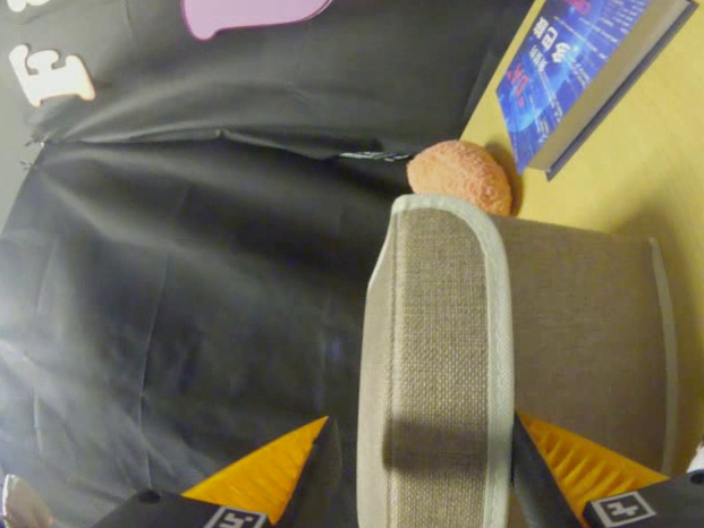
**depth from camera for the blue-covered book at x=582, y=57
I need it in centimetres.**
Somewhere near 20 cm.

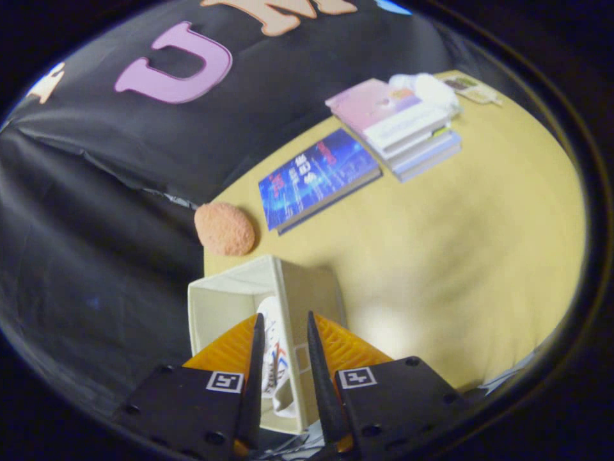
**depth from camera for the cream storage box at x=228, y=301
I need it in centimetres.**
Somewhere near 34 cm.

